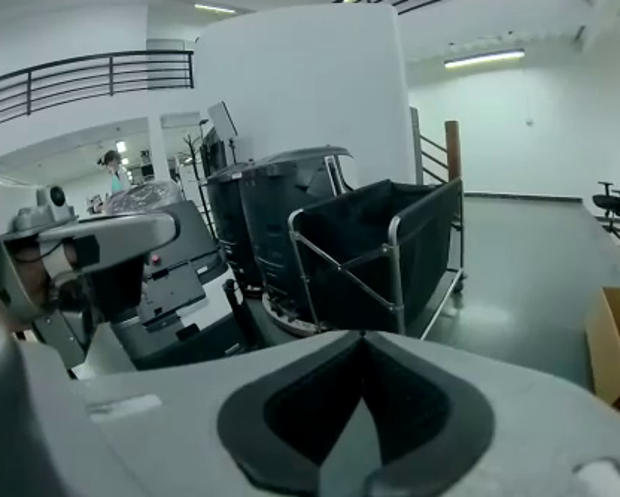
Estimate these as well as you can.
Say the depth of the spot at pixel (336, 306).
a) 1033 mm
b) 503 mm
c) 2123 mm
a
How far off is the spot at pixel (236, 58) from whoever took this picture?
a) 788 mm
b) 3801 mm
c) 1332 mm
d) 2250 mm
d
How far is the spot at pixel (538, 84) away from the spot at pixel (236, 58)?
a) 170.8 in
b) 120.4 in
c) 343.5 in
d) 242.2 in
a
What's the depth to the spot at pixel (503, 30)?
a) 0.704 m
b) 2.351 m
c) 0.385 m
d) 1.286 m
d
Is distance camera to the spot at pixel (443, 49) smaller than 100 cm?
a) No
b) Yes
a
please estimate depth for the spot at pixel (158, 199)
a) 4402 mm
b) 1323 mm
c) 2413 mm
b
